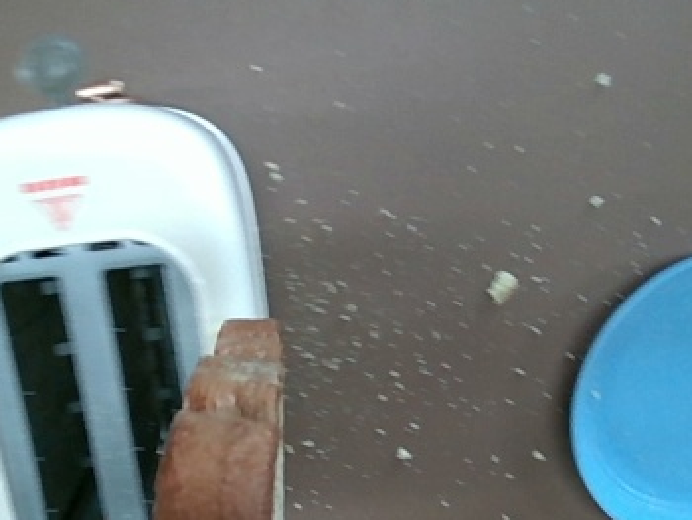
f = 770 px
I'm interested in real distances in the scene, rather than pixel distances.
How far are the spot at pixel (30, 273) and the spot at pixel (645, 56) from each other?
about 36.7 cm
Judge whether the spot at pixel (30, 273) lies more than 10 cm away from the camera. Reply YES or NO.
YES
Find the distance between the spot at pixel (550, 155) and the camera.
about 47.3 cm
